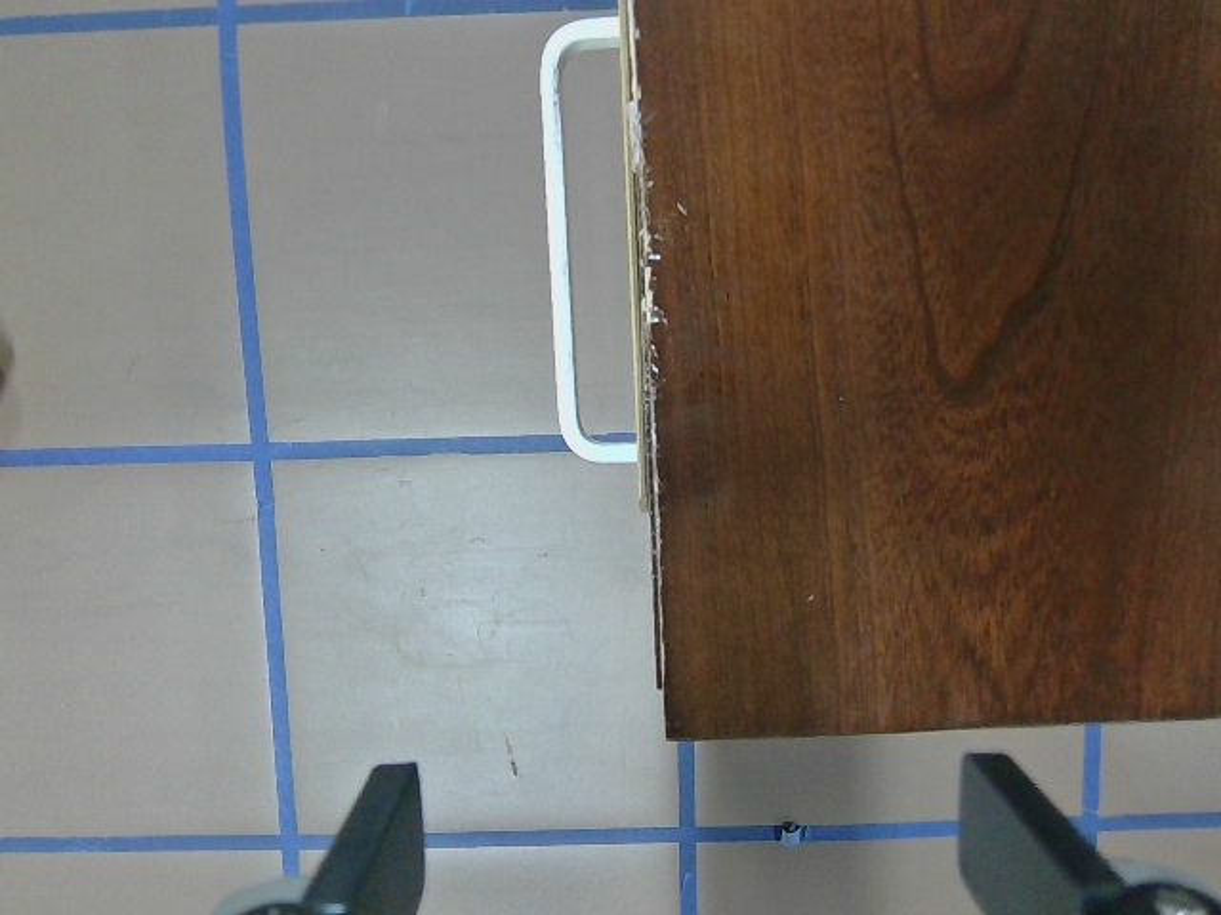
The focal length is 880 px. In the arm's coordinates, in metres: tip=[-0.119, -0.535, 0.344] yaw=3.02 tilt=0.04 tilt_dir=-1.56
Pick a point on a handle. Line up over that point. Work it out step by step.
Handle: pixel (586, 33)
Spot straight below the gripper: (658, 603)
Offset right in the picture ≈ -0.021 m
Offset up in the picture ≈ 0.205 m
Picture right, in the arm's axes = (cos(yaw), sin(yaw)) = (cos(3.02), sin(3.02)) = (-0.993, 0.121)
Picture up, in the arm's axes = (-sin(yaw), cos(yaw)) = (-0.121, -0.993)
Move = offset right × picture right + offset up × picture up = -0.021 × (-0.993, 0.121) + 0.205 × (-0.121, -0.993) = (-0.004, -0.206) m
New position = tip + move = (-0.119, -0.535) + (-0.004, -0.206) = (-0.123, -0.741) m
Length of the move = √((-0.004)² + (-0.206)²) = 0.206 m
Lined up before moving (within 0.02 m)? 0.206 ≥ 0.02, so no
